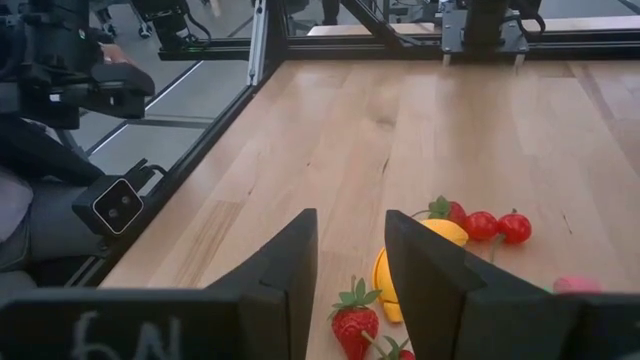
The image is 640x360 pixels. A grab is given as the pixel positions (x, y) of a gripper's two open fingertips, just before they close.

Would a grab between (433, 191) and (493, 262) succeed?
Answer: Yes

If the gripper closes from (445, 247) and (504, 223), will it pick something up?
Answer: No

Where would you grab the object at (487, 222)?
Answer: [[460, 272], [476, 201]]

